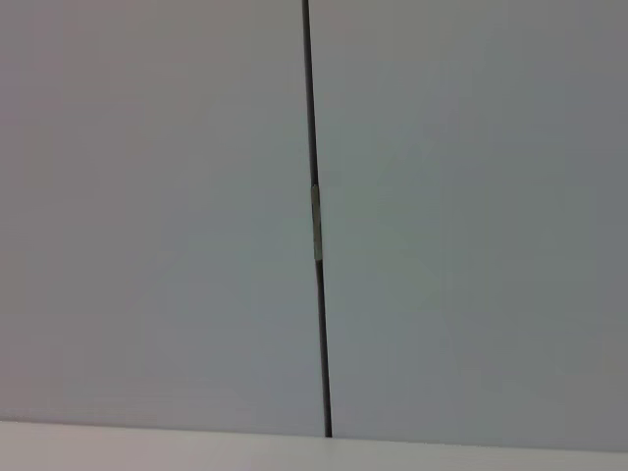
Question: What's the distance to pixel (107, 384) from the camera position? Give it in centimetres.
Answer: 45.4

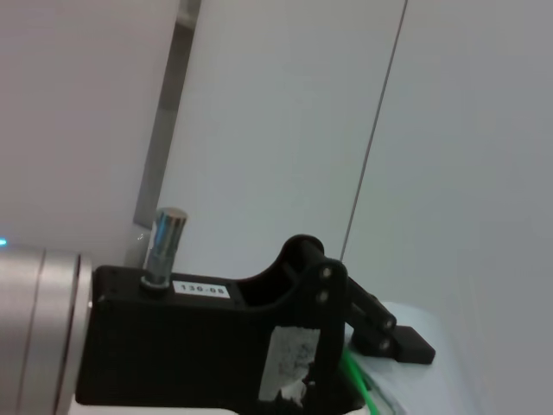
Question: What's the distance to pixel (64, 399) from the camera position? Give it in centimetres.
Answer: 13.7

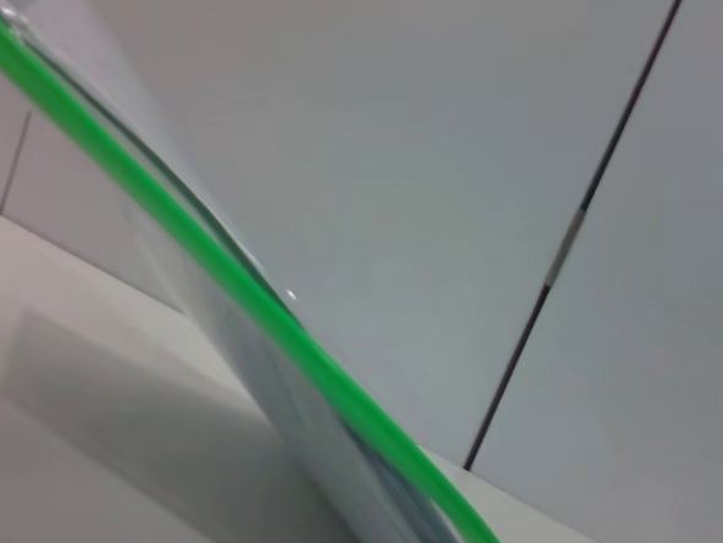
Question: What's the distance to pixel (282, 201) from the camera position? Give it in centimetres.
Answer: 52.3

